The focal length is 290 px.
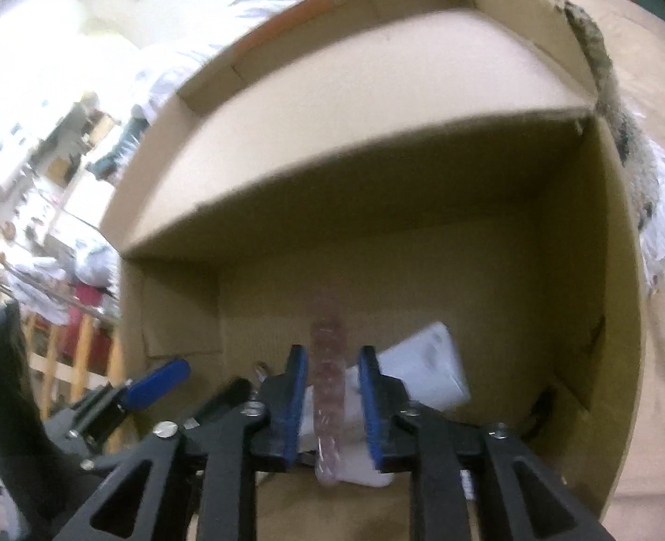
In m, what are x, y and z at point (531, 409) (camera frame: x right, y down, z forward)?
(0.116, 0.080, 0.124)

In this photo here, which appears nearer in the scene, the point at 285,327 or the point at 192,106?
the point at 285,327

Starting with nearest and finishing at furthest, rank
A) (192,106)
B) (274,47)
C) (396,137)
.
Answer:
(396,137) → (274,47) → (192,106)

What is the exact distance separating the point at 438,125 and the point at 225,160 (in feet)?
0.349

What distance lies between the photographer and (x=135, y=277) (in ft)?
0.625

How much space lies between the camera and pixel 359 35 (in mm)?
156

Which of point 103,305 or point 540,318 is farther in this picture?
point 103,305

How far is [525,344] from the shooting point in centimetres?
13.4

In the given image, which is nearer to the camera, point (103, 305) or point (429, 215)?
point (429, 215)

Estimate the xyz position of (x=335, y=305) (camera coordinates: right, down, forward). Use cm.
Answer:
(0.2, 2.4, 19.9)

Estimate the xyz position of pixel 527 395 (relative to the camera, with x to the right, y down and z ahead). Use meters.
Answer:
(0.114, 0.072, 0.128)

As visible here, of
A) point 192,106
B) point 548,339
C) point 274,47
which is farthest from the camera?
point 192,106

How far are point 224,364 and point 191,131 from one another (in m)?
0.239

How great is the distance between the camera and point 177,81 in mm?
410

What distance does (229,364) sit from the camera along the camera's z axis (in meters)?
0.251

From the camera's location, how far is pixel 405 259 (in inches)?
6.96

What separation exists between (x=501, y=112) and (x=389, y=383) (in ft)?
0.306

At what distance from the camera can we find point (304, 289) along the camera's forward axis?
21.3cm

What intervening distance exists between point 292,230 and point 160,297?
136mm

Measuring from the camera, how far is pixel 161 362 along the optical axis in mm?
198

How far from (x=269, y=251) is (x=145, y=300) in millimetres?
111

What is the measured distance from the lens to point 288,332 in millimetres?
218

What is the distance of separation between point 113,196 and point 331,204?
7.52 inches
